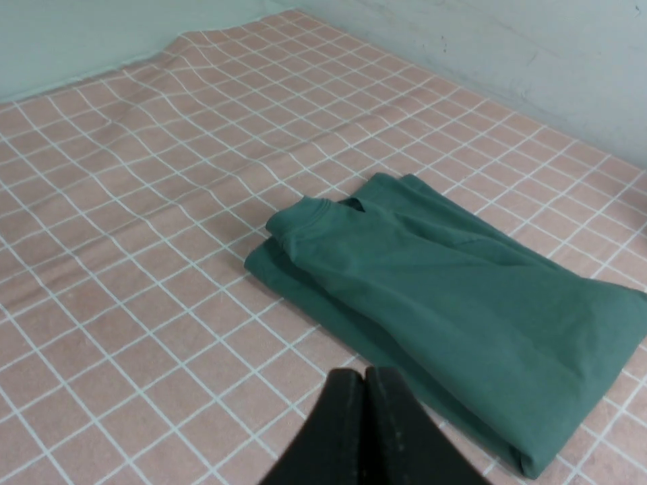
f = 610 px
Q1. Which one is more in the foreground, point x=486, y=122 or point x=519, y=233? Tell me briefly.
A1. Point x=519, y=233 is in front.

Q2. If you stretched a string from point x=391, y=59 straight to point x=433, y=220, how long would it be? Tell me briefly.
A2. Roughly 0.455 m.

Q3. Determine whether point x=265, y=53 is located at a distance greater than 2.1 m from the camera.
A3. no

